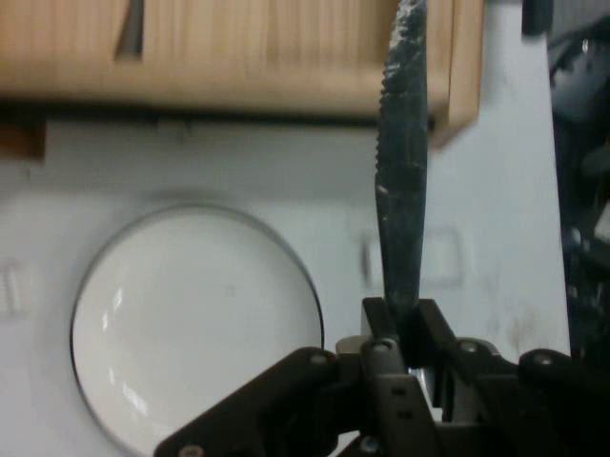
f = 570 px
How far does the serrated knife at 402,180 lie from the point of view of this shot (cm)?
16.7

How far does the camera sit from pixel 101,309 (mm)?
418

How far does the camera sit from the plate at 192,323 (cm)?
42.4

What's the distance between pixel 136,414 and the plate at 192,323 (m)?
0.075

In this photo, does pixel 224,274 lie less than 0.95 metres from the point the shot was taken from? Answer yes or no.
yes

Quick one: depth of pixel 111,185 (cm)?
43.7

